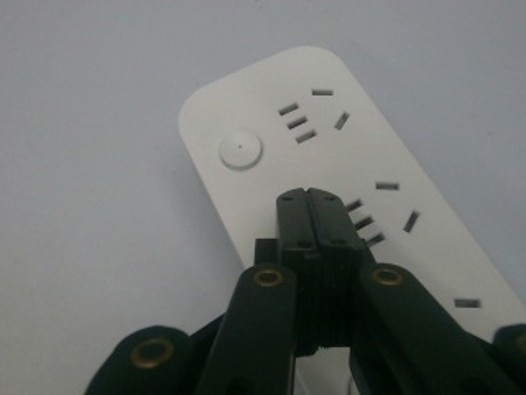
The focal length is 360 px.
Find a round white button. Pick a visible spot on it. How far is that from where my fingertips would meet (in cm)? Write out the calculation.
Where the fingertips would meet: pixel (294, 218), depth ≈ 11.2 cm
Round white button: pixel (242, 148), depth ≈ 12.1 cm
Ahead = object depth - fingertip depth = 12.1 - 11.2 = 0.9 cm
Right of the fingertips ≈ -1.7 cm
Down from the fingertips ≈ -2.3 cm
Total distance = √(ahead² + right² + down²) = √(0.9² + (-1.7)² + (-2.3)²) = 3.0 cm
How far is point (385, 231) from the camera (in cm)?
11.0
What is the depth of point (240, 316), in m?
0.061
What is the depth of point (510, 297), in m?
0.103
